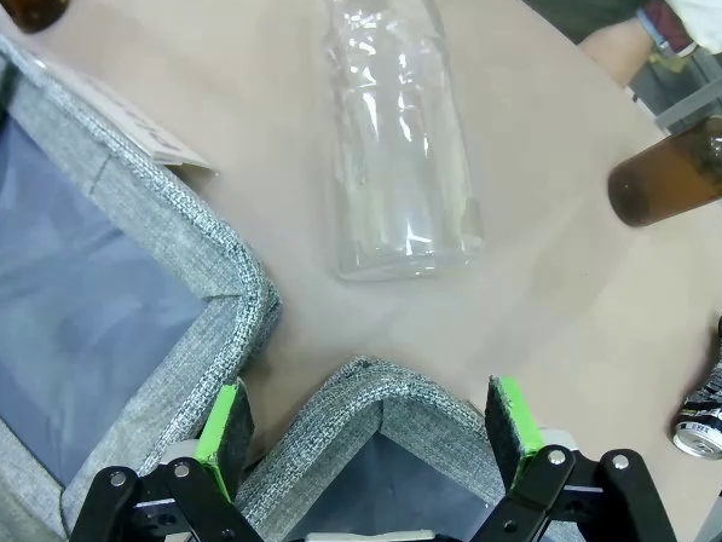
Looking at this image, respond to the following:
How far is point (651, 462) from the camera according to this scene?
28.3 centimetres

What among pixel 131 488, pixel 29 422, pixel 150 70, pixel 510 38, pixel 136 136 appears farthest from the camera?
pixel 510 38

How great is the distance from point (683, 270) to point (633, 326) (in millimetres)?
85

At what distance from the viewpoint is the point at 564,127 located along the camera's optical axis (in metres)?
0.31

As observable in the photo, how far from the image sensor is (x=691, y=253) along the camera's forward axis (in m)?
0.32

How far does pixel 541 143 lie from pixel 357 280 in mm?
175

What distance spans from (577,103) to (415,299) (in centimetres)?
21.8

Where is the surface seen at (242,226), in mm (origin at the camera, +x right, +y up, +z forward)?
(-72, 27, 260)

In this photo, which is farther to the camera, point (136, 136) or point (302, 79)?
point (302, 79)

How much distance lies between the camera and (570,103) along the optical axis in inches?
12.33

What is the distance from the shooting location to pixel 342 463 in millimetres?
237

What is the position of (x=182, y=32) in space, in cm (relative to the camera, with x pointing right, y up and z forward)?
(-13.1, 17.7, 27.2)

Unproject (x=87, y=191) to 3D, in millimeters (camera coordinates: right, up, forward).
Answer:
(-172, 51, 237)

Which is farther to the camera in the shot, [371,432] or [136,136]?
[371,432]

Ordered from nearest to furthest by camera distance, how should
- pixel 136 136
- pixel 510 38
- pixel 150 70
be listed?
pixel 136 136 < pixel 150 70 < pixel 510 38

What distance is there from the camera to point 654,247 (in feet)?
1.01

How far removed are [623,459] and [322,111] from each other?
25.9 cm

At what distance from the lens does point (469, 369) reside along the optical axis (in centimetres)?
26.9

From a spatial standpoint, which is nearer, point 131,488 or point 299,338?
point 131,488

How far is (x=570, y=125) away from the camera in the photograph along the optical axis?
0.31 meters

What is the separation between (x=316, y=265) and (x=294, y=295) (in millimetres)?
22

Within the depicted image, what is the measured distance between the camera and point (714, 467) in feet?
0.96

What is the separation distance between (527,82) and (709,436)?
0.32 metres
